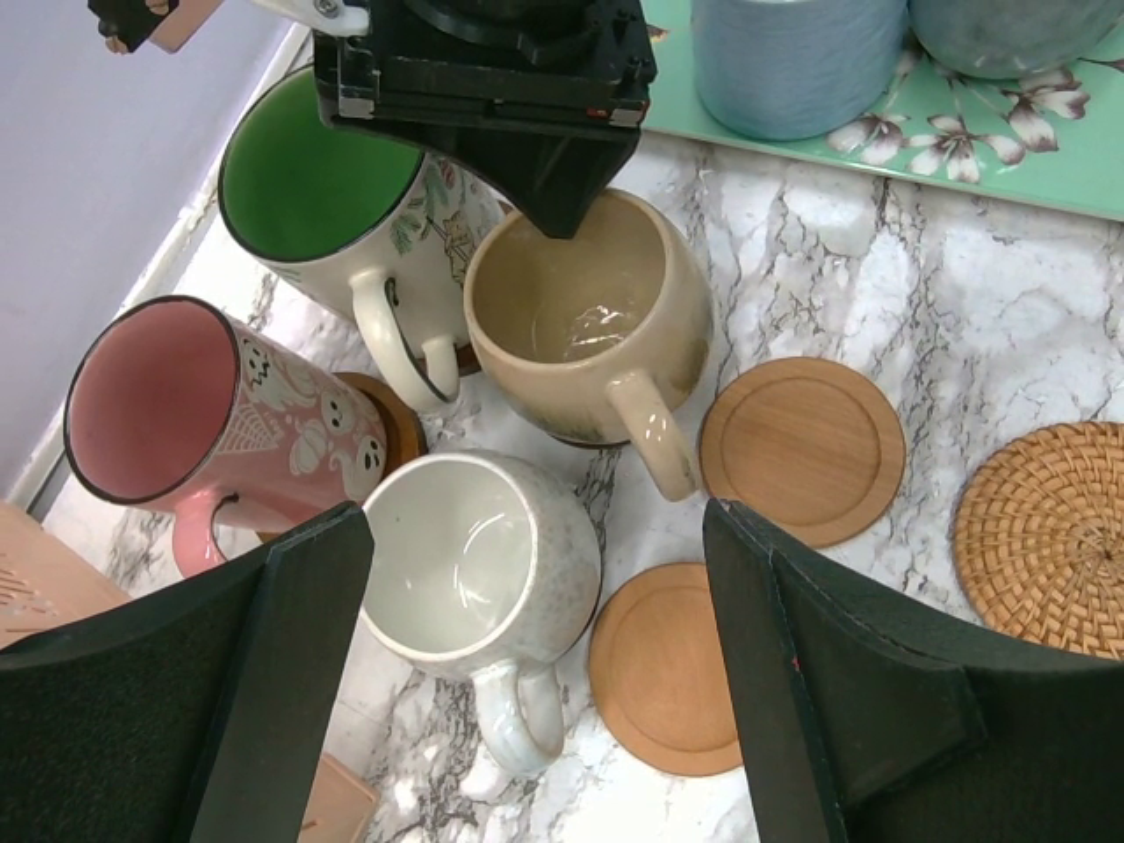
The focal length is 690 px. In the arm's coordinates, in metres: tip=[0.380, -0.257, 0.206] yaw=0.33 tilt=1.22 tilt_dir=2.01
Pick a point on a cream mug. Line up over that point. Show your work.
Cream mug: at (485, 569)
Where the gripper would land: (663, 593)
Error right in the picture: about -0.083 m
Error up in the picture: about 0.013 m
Picture right, in the arm's axes = (cos(yaw), sin(yaw)) = (cos(0.33), sin(0.33)) = (0.946, 0.324)
Picture up, in the arm's axes = (-sin(yaw), cos(yaw)) = (-0.324, 0.946)
Move = error right * picture right + error up * picture up = -0.083 * (0.946, 0.324) + 0.013 * (-0.324, 0.946) = (-0.083, -0.015) m
Target = tip + move = (0.380, -0.257) + (-0.083, -0.015) = (0.297, -0.272) m
Distance to move = sqrt((-0.083)^2 + (-0.015)^2) = 0.084 m
Lined up before the move (within 0.02 m)? 0.084 >= 0.02, so no
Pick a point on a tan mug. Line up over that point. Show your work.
Tan mug: at (590, 325)
Where the gripper would land: (663, 593)
Error right in the picture: about -0.027 m
Error up in the picture: about 0.129 m
Picture right, in the arm's axes = (cos(yaw), sin(yaw)) = (cos(0.33), sin(0.33)) = (0.946, 0.324)
Picture up, in the arm's axes = (-sin(yaw), cos(yaw)) = (-0.324, 0.946)
Move = error right * picture right + error up * picture up = -0.027 * (0.946, 0.324) + 0.129 * (-0.324, 0.946) = (-0.067, 0.113) m
Target = tip + move = (0.380, -0.257) + (-0.067, 0.113) = (0.313, -0.144) m
Distance to move = sqrt((-0.067)^2 + 0.113^2) = 0.131 m
Lined up before the move (within 0.02 m)? 0.131 >= 0.02, so no
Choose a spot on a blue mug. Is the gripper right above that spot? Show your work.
Blue mug: at (785, 69)
Where the gripper would land: (663, 593)
Error right in the picture: about 0.077 m
Error up in the picture: about 0.226 m
Picture right, in the arm's axes = (cos(yaw), sin(yaw)) = (cos(0.33), sin(0.33)) = (0.946, 0.324)
Picture up, in the arm's axes = (-sin(yaw), cos(yaw)) = (-0.324, 0.946)
Move = error right * picture right + error up * picture up = 0.077 * (0.946, 0.324) + 0.226 * (-0.324, 0.946) = (0.000, 0.239) m
Target = tip + move = (0.380, -0.257) + (0.000, 0.239) = (0.380, -0.018) m
Distance to move = sqrt(0.000^2 + 0.239^2) = 0.239 m
Lined up (within 0.02 m)? 0.239 >= 0.02, so no
